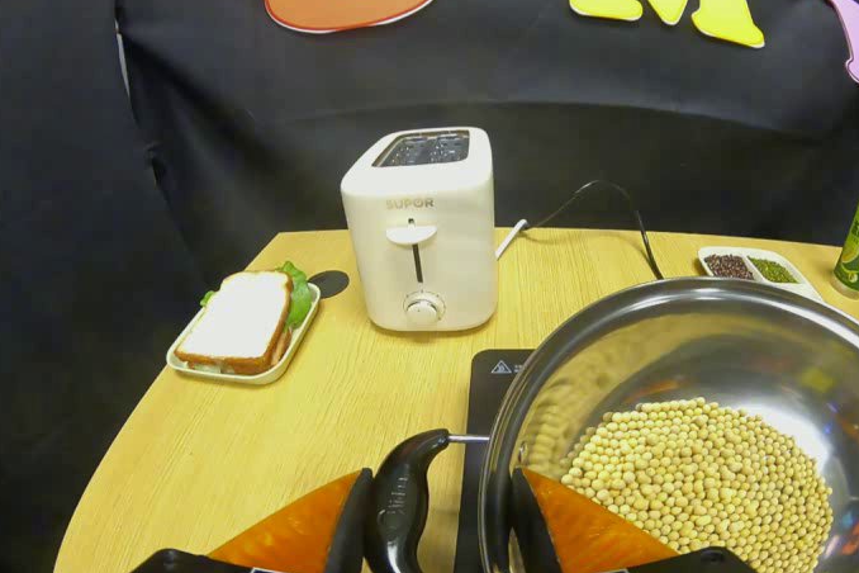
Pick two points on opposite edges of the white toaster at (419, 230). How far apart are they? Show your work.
True size ≈ 10.9 cm
Edge pixels: (351, 234), (494, 226)
Size in the image = √((494 - 351)² + (234 - 226)²) = 143 px
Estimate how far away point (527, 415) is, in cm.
15.2
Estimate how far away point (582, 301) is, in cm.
39.3
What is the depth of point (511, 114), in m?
0.489
